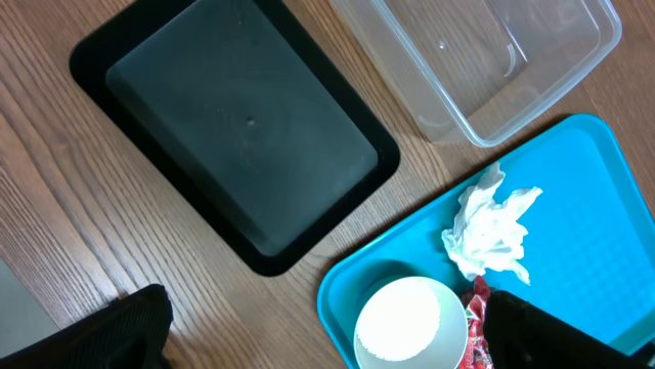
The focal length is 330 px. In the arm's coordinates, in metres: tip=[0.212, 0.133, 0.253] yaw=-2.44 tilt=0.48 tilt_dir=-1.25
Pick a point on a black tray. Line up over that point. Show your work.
Black tray: pixel (223, 92)
Spot straight below the gripper: (281, 213)
Error right in the picture ~ -0.060 m
Error up in the picture ~ 0.124 m
Picture right, in the arm's axes = (cos(yaw), sin(yaw)) = (cos(-2.44), sin(-2.44)) = (-0.764, -0.645)
Picture up, in the arm's axes = (-sin(yaw), cos(yaw)) = (0.645, -0.764)
Move = error right * picture right + error up * picture up = -0.060 * (-0.764, -0.645) + 0.124 * (0.645, -0.764) = (0.126, -0.056) m
Goal = tip + move = (0.212, 0.133) + (0.126, -0.056) = (0.338, 0.077) m
Length of the move = sqrt(0.126**2 + (-0.056)**2) = 0.138 m
Already lined up (within 0.02 m)? 0.138 >= 0.02, so no
